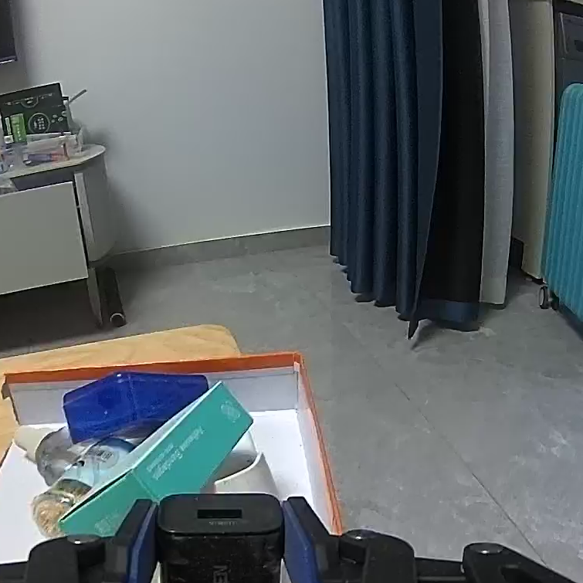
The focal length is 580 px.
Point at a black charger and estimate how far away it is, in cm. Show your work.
Location: (218, 571)
Endpoints: (161, 572), (280, 572)
Apparent size = 280 - 161 = 119 px
Physical size ≈ 2.6 cm
Distance from the camera = focal length · physical size / apparent size = 580 · 2.6 / 119 = 12.7 cm
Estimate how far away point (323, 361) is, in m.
1.276
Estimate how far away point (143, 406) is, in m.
0.344
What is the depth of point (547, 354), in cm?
121.3
